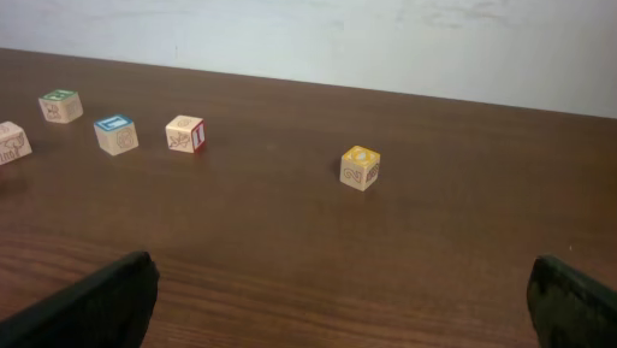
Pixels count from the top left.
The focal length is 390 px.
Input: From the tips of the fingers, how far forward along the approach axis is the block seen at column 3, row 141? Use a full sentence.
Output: The gripper's remaining advance to be level with the block seen at column 3, row 141 is 27.5 centimeters.
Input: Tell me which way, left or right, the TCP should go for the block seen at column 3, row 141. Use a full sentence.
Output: Relative to the end effector, the block seen at column 3, row 141 falls on the left.
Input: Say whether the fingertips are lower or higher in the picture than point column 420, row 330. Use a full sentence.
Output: The fingertips are higher in the picture.
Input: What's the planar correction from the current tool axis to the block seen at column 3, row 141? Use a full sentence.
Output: The alignment correction needed for the block seen at column 3, row 141 in the tool frame is 34.2 centimeters left and 10.1 centimeters down.
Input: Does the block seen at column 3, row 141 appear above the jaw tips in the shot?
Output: Yes.
